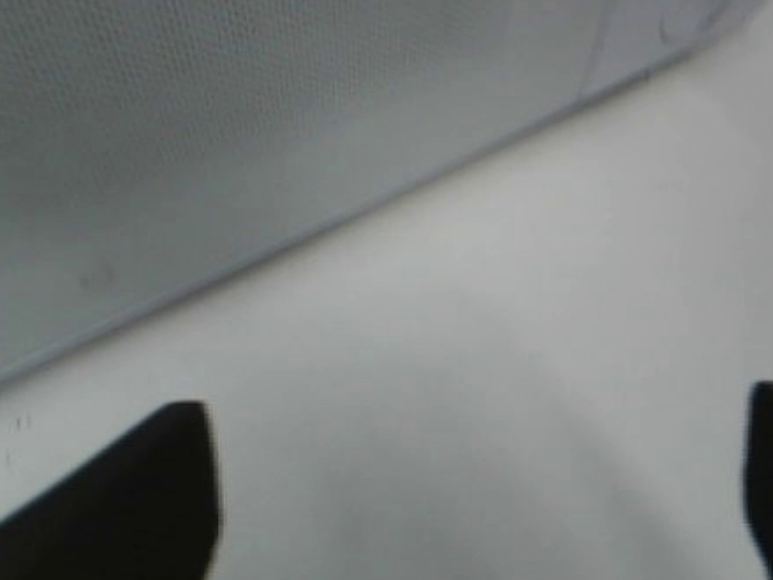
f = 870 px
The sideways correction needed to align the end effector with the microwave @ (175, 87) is 7.3 cm to the left.
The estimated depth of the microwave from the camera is 21.3 cm.
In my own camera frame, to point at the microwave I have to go up.
